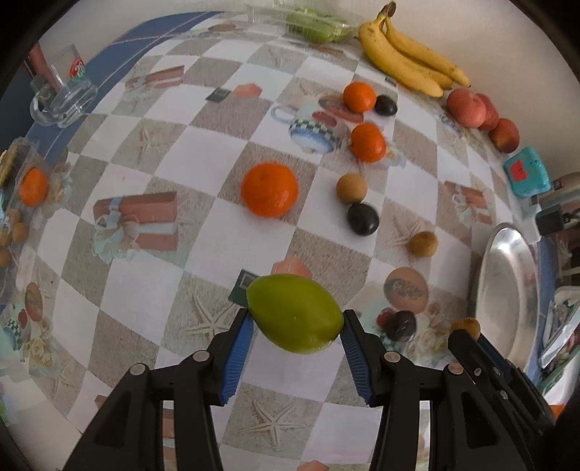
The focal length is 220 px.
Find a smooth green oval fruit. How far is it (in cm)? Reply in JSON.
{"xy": [294, 312], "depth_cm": 10.3}
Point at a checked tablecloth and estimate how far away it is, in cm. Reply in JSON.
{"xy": [181, 152], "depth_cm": 16.5}
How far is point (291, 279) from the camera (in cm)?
11.3
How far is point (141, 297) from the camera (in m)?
0.139
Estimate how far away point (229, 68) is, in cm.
19.2
